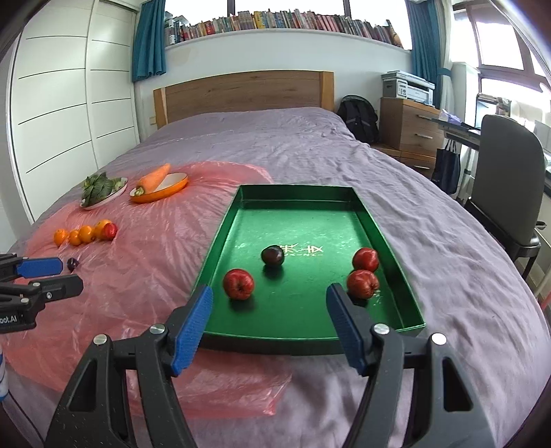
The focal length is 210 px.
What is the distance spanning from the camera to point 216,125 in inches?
48.79

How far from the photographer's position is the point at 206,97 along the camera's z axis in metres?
1.467

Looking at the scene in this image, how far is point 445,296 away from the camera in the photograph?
181 mm

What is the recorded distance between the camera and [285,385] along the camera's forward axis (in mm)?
127

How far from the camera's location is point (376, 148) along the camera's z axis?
1349mm

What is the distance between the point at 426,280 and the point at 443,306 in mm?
44

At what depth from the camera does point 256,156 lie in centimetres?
68.5

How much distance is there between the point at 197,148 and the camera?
0.855 metres

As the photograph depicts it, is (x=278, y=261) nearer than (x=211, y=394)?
No

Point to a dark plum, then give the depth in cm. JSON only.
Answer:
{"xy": [271, 256], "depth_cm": 24.8}

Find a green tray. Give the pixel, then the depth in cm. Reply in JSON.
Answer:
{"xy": [321, 224], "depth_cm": 33.5}

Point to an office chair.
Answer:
(505, 193)

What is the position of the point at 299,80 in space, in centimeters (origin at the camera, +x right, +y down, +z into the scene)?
(24.7, -120.3, 137.6)

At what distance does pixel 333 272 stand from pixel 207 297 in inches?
7.06

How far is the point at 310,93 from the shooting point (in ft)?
4.673

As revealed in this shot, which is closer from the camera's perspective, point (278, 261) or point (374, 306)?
point (374, 306)

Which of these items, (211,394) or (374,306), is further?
(374,306)

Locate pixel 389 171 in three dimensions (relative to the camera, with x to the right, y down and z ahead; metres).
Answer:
(0.355, -0.178, 0.537)

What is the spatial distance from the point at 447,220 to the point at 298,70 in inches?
64.11

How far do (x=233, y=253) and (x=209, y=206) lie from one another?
14.8 cm
